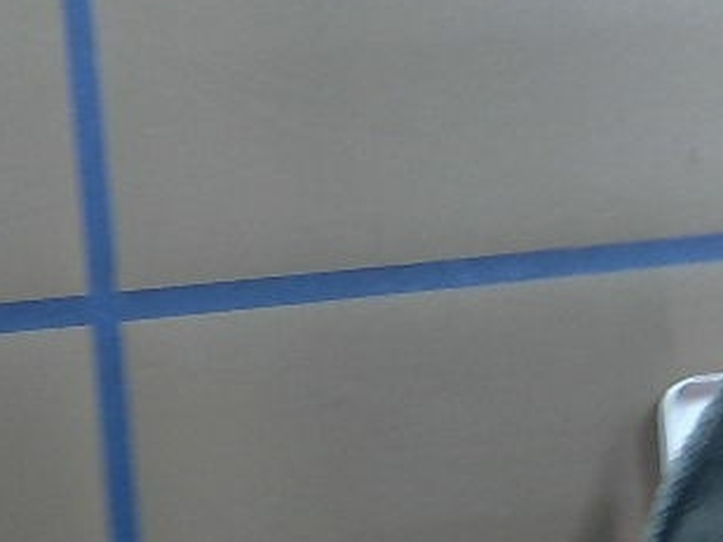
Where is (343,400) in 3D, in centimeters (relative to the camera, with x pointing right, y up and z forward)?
(-0.6, -4.3, 36.5)

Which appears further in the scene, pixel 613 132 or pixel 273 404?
pixel 613 132

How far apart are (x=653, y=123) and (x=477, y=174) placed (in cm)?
6.6

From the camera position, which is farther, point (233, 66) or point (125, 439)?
point (233, 66)

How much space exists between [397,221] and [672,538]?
0.14 metres

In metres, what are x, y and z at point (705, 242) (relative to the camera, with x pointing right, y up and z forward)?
(0.120, 0.010, 0.385)

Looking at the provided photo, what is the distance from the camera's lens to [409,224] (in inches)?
14.86

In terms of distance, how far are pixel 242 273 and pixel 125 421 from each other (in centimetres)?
6.3

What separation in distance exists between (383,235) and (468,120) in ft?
0.17

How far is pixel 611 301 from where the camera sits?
37.8 cm

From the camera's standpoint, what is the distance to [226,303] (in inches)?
14.48

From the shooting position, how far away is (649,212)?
385 millimetres

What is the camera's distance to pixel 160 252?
14.52 inches

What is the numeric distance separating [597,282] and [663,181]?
0.142 ft

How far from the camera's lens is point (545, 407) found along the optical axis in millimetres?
370

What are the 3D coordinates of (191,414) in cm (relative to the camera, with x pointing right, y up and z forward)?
(-5.7, -4.8, 36.0)

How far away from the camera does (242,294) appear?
369 millimetres

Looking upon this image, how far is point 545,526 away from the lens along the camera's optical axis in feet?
1.19

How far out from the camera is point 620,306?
0.38m

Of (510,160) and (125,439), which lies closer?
(125,439)

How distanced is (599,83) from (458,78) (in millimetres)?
50
